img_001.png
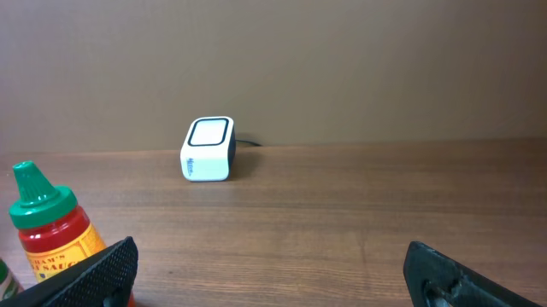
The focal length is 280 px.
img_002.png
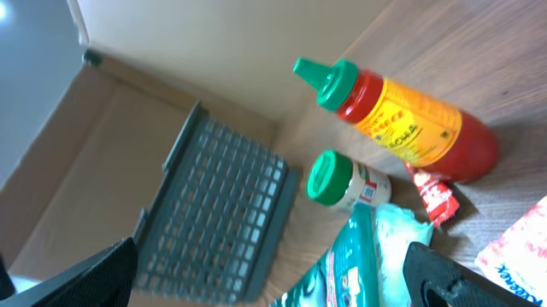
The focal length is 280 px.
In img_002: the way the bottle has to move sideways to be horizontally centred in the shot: left.
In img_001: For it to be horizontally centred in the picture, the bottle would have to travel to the right.
